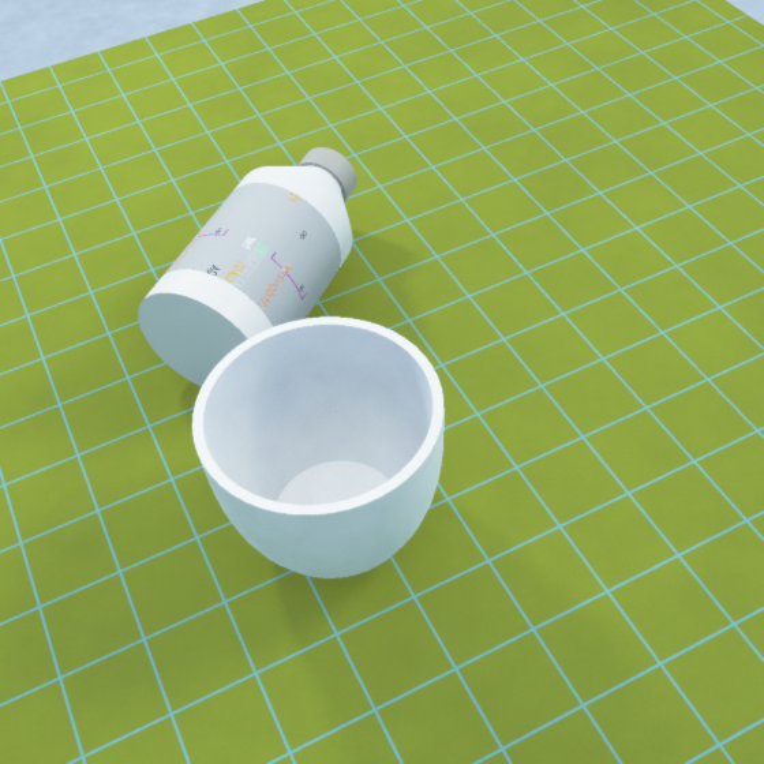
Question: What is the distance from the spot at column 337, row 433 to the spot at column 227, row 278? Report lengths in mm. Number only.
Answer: 80

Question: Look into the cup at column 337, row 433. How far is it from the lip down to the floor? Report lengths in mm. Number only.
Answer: 69

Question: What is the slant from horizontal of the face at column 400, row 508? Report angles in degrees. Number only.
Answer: 88

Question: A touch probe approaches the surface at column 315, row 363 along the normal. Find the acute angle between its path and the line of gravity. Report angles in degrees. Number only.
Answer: 86

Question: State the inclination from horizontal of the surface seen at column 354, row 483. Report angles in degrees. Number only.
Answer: 0

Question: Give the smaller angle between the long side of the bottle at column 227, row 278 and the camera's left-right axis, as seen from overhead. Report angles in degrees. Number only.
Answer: 66

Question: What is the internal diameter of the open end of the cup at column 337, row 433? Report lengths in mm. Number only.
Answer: 82

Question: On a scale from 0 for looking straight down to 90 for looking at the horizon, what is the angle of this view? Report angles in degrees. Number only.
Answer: 40

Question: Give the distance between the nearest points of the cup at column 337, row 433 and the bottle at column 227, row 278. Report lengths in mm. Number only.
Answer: 23

